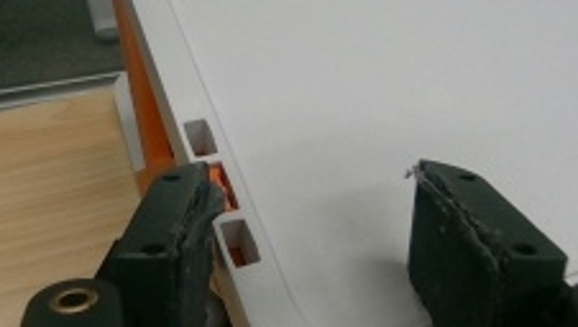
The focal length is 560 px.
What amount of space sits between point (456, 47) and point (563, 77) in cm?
2.8

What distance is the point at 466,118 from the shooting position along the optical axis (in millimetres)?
127

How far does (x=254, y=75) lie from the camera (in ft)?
0.418

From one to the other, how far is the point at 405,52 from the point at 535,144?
0.040 m

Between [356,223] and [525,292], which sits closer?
[525,292]

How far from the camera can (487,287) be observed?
7.0cm

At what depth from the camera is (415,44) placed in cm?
14.8

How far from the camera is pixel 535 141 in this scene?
0.408 feet

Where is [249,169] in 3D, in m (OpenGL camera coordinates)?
(-0.008, -0.001, -0.104)

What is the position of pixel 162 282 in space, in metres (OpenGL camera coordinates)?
(-0.016, -0.015, -0.069)

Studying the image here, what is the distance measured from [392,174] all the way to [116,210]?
22.5 centimetres

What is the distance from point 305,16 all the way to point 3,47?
136.6 centimetres

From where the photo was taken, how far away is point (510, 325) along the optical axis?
7.0 centimetres

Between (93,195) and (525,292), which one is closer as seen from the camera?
(525,292)

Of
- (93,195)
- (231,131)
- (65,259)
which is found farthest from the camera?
(93,195)

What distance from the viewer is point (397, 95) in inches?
5.11

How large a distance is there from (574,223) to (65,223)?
0.256m

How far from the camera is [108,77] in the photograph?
1.280 meters

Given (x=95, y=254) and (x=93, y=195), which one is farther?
(x=93, y=195)

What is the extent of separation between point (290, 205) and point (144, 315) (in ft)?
0.124

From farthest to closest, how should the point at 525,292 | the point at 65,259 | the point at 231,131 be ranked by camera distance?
the point at 65,259 → the point at 231,131 → the point at 525,292

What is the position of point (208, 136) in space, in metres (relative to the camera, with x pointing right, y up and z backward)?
(-0.016, 0.005, -0.107)

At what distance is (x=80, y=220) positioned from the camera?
0.295 metres
